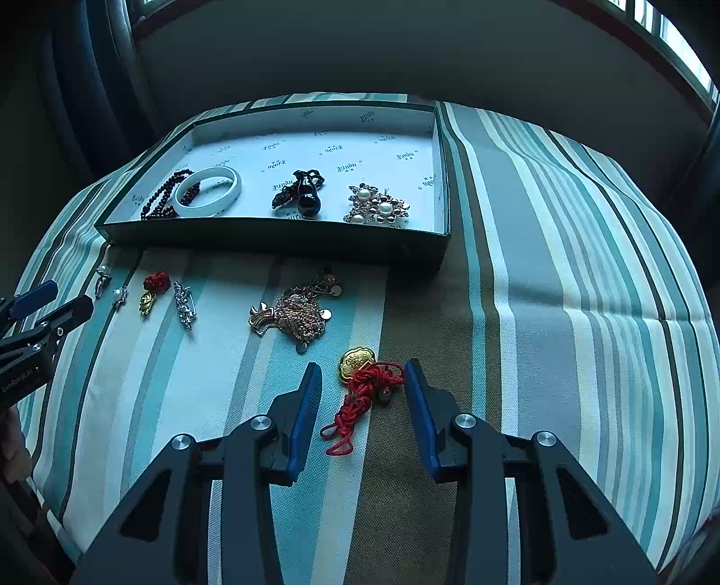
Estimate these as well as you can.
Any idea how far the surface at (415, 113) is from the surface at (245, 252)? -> 9.2 inches
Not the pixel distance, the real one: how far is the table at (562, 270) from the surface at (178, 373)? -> 10.8 inches
